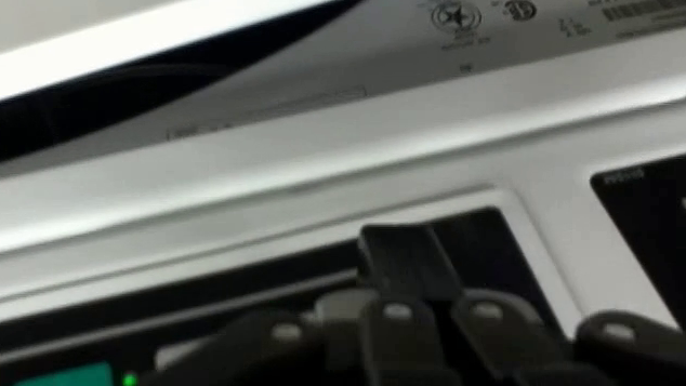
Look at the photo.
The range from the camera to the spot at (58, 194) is 0.213 m.
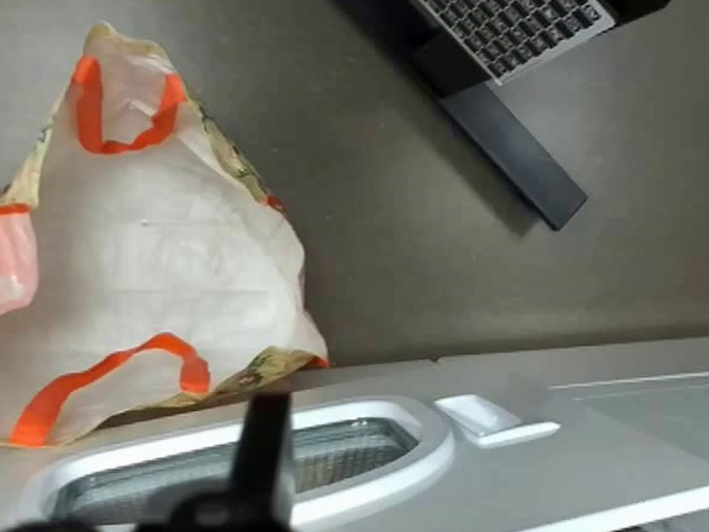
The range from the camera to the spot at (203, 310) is 1.277 m.
